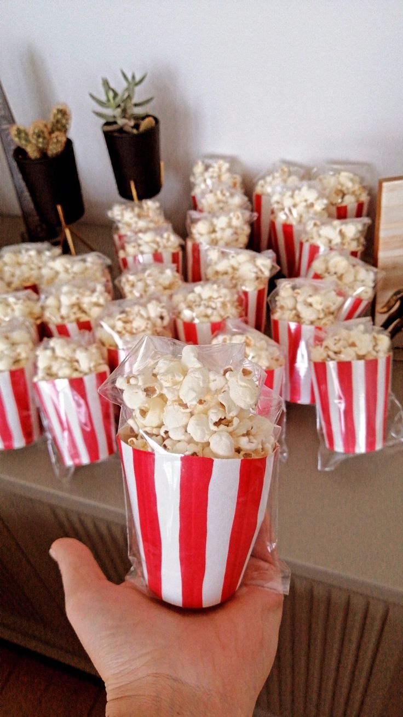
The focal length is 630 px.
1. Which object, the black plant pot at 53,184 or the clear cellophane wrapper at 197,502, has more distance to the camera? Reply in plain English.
In this photo, of the black plant pot at 53,184 and the clear cellophane wrapper at 197,502, the more distant one is the black plant pot.
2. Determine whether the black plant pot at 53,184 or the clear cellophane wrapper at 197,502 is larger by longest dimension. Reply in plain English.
When the black plant pot at 53,184 is compared to the clear cellophane wrapper at 197,502, the one with the greater longest dimension is the clear cellophane wrapper.
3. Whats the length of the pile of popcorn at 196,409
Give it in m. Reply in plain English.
Physically, the pile of popcorn at 196,409 is about 0.071 m in length.
